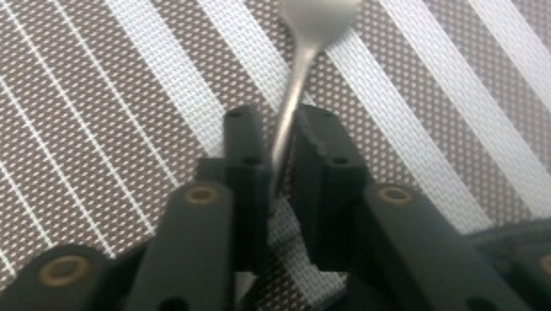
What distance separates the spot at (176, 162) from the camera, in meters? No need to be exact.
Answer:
0.11 m
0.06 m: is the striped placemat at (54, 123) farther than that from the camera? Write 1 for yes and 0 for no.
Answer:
1
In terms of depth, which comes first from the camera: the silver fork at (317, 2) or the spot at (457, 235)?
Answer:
the spot at (457, 235)
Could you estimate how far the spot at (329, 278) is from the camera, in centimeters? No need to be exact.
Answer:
11 cm
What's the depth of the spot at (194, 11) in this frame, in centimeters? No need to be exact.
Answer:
11 cm
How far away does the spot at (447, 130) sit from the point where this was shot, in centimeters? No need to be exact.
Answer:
12 cm
